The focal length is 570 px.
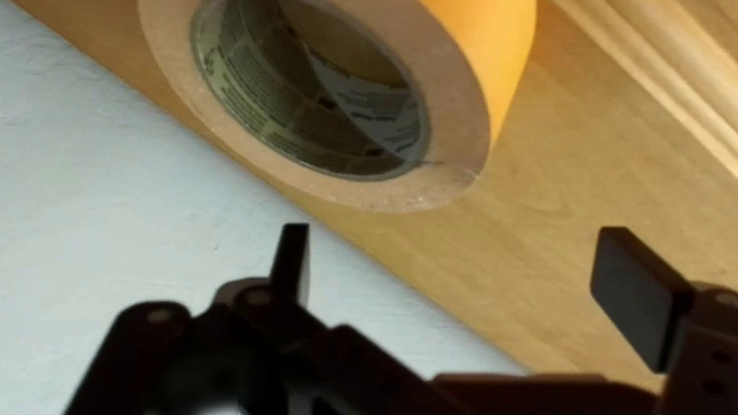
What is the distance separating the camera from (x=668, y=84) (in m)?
0.188

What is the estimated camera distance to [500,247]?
30.2cm

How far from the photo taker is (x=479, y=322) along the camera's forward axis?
39.5cm

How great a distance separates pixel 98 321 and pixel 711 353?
31.7cm

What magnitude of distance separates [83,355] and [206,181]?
12.3 centimetres

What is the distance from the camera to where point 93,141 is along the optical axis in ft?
1.082

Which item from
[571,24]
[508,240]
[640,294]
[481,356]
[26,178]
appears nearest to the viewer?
[640,294]

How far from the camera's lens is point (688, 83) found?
0.190m

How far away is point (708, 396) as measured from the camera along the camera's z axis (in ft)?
0.284

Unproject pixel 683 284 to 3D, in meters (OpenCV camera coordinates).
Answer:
(0.070, 0.017, 0.131)

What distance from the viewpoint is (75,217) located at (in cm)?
32.5

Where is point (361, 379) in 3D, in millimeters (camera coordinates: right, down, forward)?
(-1, 26, 88)

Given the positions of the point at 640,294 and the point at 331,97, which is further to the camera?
the point at 331,97

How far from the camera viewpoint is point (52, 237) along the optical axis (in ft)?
1.048

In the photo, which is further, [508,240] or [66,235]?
[66,235]

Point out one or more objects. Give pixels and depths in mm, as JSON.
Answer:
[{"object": "pale grey wall", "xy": [58, 233], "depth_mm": 321}, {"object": "hollow core", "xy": [252, 100], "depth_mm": 213}]

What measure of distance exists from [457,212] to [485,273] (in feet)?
0.194

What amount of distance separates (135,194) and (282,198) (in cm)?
9.1
